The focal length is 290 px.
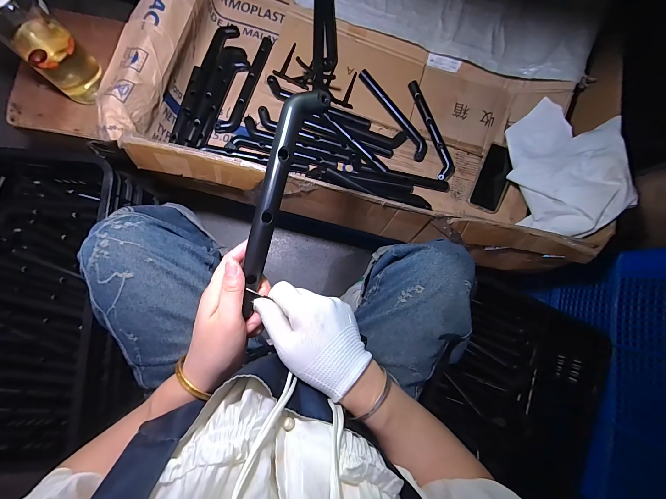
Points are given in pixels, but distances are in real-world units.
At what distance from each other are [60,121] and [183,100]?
24.5 centimetres

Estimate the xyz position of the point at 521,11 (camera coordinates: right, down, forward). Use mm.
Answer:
(411, -520, 635)

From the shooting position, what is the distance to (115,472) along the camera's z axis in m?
0.178

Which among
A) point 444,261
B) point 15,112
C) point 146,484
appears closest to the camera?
point 146,484

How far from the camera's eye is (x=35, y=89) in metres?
0.585

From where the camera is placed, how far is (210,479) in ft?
0.614

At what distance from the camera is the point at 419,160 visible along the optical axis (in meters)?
0.701

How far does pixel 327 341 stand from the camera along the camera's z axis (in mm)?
276

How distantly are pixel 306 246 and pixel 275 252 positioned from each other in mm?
93

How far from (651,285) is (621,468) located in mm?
370

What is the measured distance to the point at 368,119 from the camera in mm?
688

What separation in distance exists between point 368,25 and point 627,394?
0.975m

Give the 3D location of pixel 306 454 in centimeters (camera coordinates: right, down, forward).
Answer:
(-2.1, 16.3, 23.2)

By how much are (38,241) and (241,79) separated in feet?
1.822

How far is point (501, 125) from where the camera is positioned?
70.6 centimetres

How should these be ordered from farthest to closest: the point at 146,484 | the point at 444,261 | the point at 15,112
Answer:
the point at 15,112 > the point at 444,261 > the point at 146,484

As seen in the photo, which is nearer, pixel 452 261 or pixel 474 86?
pixel 452 261

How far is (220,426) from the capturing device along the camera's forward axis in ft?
0.726

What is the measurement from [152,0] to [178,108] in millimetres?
175

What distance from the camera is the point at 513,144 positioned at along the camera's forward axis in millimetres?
692

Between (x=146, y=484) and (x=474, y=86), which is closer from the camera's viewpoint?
(x=146, y=484)

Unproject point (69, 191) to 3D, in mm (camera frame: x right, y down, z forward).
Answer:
(-602, -132, 664)

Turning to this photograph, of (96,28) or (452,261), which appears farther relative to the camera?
(96,28)
